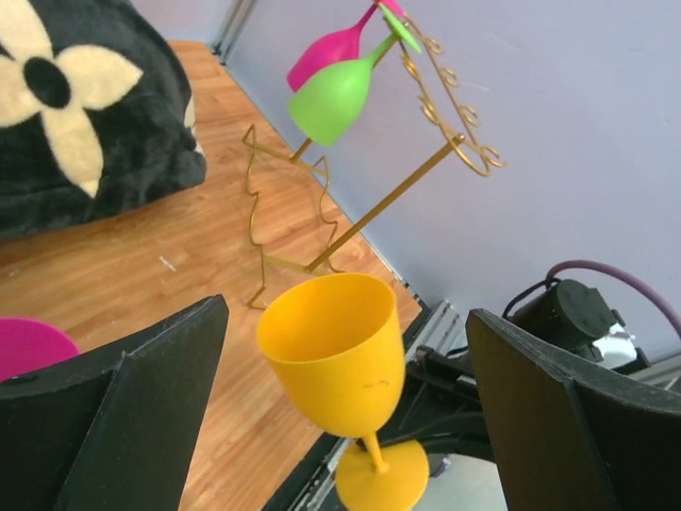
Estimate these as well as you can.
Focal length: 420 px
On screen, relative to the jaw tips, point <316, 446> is lower.
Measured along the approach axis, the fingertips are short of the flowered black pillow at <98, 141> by 22 centimetres.
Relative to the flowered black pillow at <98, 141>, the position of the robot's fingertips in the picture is lower.
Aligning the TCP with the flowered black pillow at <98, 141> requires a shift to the left.
